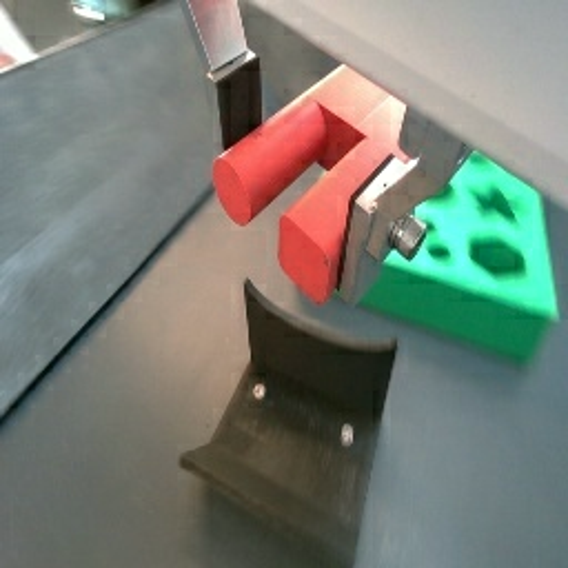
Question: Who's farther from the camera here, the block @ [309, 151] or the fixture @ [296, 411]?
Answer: The fixture is farther.

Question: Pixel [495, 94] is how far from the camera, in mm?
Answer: It's about 61mm away.

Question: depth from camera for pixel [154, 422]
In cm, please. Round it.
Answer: 29cm.

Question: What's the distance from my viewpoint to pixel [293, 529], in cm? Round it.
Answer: Approximately 20cm.

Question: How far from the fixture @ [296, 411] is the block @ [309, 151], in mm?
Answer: It comes to 176mm.

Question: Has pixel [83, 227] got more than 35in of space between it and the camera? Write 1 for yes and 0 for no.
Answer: 0

